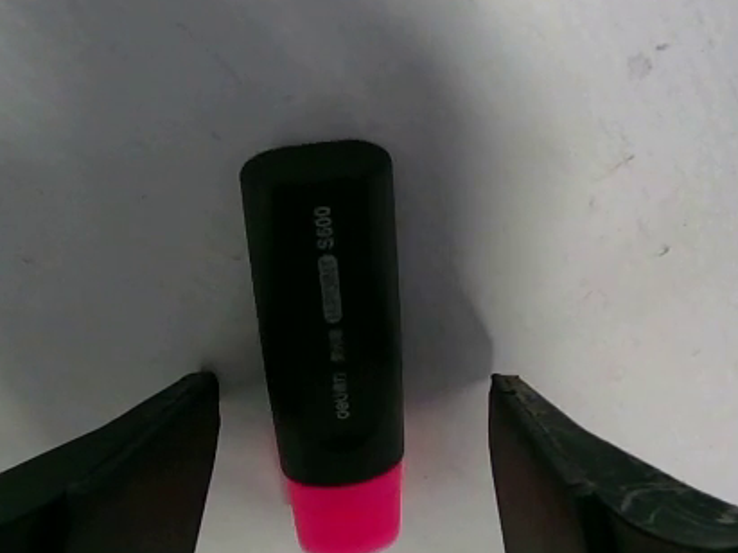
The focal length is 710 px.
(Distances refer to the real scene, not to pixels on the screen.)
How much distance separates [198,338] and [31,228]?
37mm

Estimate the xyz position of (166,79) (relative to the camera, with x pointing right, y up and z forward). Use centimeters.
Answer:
(-3.1, 3.0, 10.8)

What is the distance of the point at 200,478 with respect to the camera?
0.436ft

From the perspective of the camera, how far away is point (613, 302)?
0.147 m

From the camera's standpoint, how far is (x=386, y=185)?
112mm

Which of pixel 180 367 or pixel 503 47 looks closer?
pixel 503 47

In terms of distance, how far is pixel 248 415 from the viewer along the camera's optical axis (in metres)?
0.157

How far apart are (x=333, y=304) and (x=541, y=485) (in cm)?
4.3

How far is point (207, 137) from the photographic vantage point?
0.114 m

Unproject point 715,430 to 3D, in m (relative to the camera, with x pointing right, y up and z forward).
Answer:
(0.090, -0.040, 0.180)

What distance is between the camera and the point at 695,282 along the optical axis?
0.480ft

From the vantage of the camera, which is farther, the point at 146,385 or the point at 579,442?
the point at 146,385

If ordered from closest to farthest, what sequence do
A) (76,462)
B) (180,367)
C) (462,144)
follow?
(76,462), (462,144), (180,367)

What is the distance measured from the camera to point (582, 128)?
12.1 centimetres

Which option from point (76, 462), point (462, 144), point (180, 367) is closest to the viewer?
point (76, 462)

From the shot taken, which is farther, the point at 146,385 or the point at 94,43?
the point at 146,385

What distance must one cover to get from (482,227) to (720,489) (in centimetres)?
12.7

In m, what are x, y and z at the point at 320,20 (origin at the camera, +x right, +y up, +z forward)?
(-0.007, 0.037, 0.105)

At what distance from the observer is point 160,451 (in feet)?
0.359

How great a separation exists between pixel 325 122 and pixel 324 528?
8.0 centimetres

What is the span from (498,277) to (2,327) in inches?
3.78

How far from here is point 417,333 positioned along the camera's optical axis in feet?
0.481
